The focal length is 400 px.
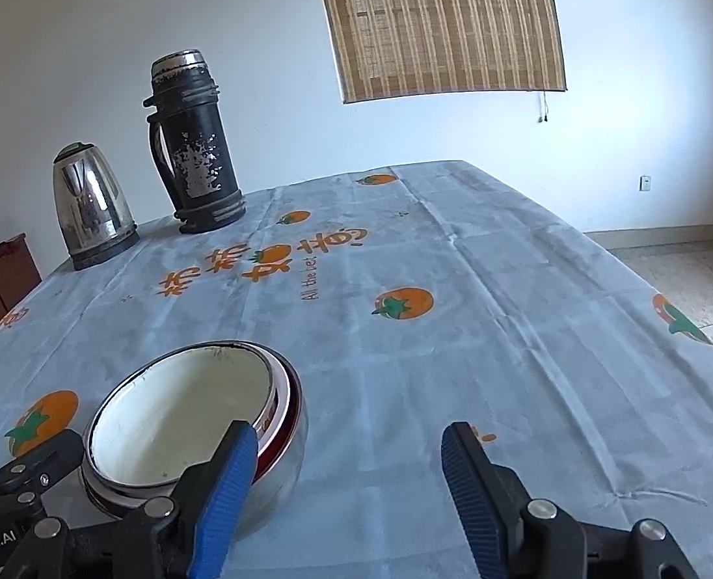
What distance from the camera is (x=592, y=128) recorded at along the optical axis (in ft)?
6.021

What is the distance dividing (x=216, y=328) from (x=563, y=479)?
324mm

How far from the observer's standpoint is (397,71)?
1747 mm

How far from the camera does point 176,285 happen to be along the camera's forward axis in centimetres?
48.1

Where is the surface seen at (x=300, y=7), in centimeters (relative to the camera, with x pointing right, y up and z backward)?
(-25.3, 135.1, -154.3)

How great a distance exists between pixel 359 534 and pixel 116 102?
7.407ft

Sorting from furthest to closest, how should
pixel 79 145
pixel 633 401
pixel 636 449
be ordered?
1. pixel 79 145
2. pixel 633 401
3. pixel 636 449

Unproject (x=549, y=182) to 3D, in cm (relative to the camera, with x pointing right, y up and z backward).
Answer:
(106.3, 61.0, -198.1)

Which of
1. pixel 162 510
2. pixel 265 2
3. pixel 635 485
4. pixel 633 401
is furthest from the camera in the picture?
pixel 265 2

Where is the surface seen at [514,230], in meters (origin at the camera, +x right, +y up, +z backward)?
(0.198, 0.076, -0.472)

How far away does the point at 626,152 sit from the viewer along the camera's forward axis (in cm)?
188.6

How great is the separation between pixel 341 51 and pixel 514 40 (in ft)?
2.872

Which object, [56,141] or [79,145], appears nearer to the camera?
[79,145]

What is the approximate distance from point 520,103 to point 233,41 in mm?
1452

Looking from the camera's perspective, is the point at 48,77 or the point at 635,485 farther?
the point at 48,77

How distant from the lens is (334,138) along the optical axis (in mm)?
1862

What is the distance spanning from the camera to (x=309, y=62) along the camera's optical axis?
1.678 meters

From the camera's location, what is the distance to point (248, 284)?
44.5cm

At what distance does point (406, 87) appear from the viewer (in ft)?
5.853

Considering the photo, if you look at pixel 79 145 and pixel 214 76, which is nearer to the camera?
pixel 79 145

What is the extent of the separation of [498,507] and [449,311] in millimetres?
271

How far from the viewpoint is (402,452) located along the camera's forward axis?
0.710 feet

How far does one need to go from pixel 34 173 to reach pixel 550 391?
2702mm
